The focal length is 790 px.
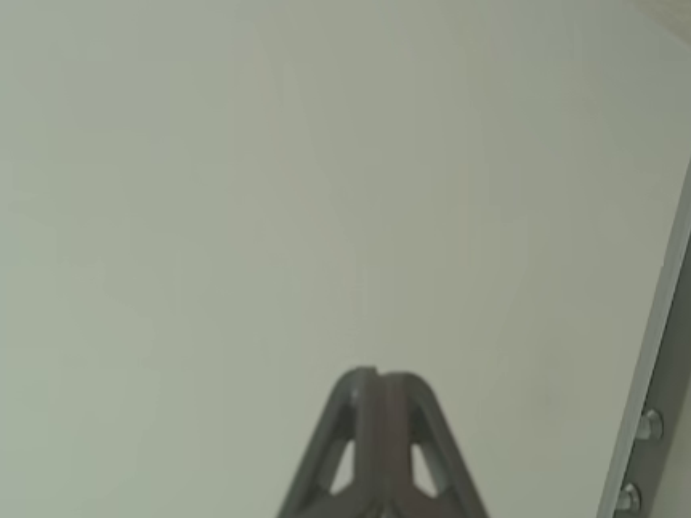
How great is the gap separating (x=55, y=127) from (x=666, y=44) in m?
0.512

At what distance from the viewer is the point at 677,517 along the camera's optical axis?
2.786 ft

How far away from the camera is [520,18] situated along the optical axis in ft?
2.215

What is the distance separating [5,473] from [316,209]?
0.404m

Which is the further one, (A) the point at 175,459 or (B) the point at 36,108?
(A) the point at 175,459

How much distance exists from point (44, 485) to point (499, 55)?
0.589 m

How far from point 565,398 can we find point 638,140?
266 millimetres

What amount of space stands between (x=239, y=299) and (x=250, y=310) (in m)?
0.015

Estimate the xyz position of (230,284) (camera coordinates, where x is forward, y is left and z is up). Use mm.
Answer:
(727, 107, -24)

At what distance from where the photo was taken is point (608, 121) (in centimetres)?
71.1

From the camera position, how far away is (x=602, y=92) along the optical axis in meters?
0.703

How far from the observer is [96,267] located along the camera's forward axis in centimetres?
70.5

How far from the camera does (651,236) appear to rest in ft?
2.469

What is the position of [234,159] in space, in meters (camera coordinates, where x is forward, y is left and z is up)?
(0.691, 0.095, 0.083)

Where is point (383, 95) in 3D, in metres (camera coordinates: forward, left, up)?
(0.686, -0.032, 0.134)

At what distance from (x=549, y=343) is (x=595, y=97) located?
0.774 feet

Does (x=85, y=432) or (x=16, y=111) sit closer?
(x=16, y=111)

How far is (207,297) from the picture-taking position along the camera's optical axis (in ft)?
2.391

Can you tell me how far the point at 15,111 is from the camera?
0.655 m

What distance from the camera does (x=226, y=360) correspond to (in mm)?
750
